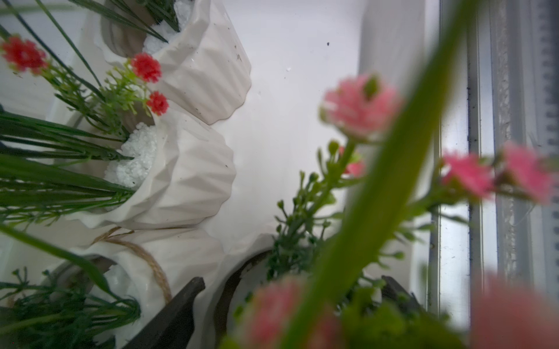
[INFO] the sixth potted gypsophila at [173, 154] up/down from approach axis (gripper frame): up 4.8 cm
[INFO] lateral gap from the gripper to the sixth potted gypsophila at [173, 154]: left 6.6 cm
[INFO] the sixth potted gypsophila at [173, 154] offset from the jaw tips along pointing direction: 4.2 cm
